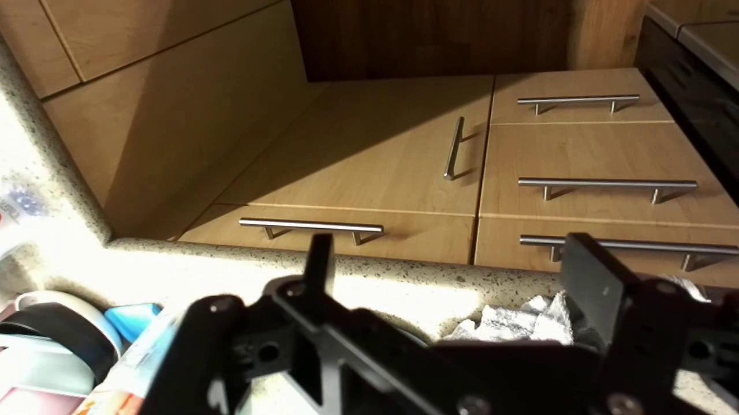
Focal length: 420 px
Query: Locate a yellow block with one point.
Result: I can't spot any yellow block.
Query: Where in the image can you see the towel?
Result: x=519, y=323
